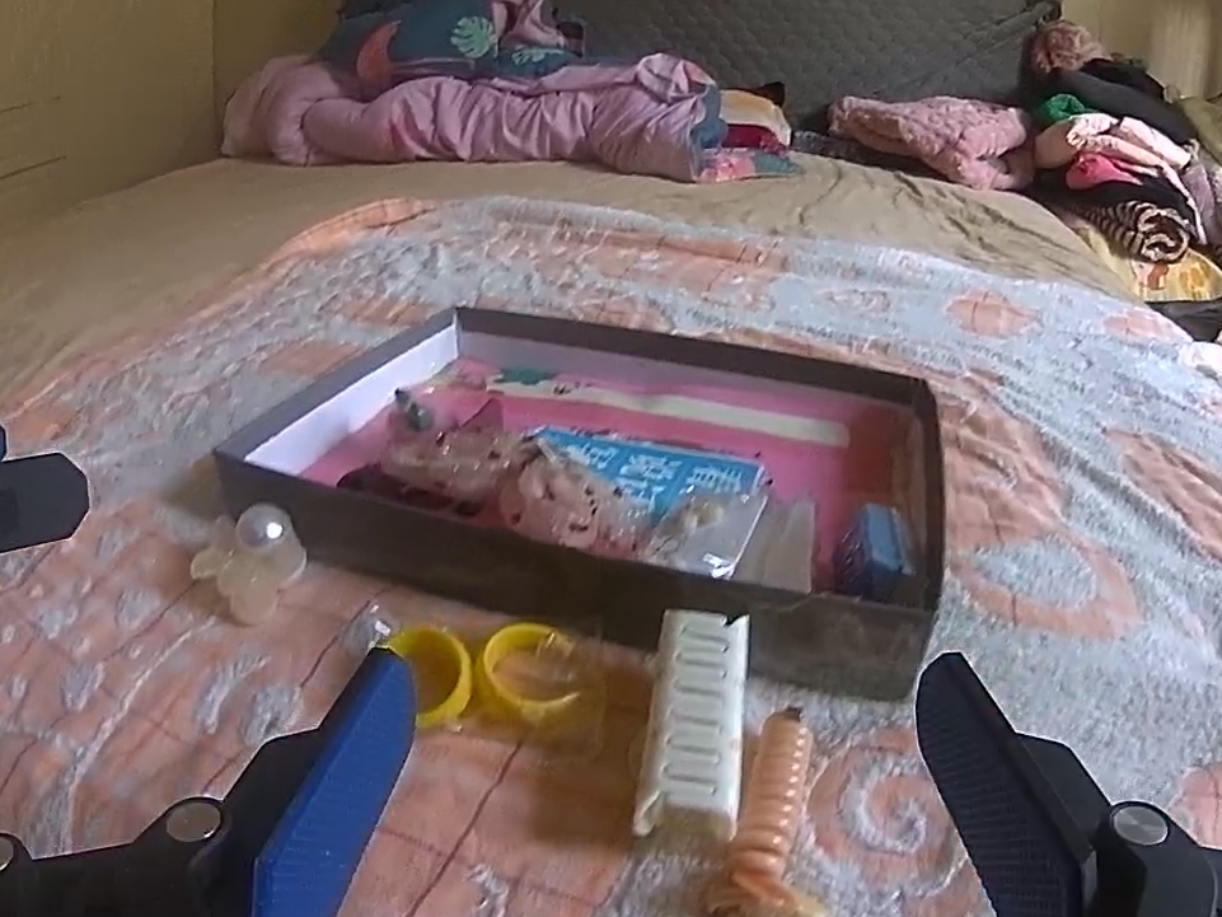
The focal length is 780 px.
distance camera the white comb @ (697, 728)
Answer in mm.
I'd say 212 millimeters.

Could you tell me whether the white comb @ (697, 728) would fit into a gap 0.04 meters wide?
Yes.

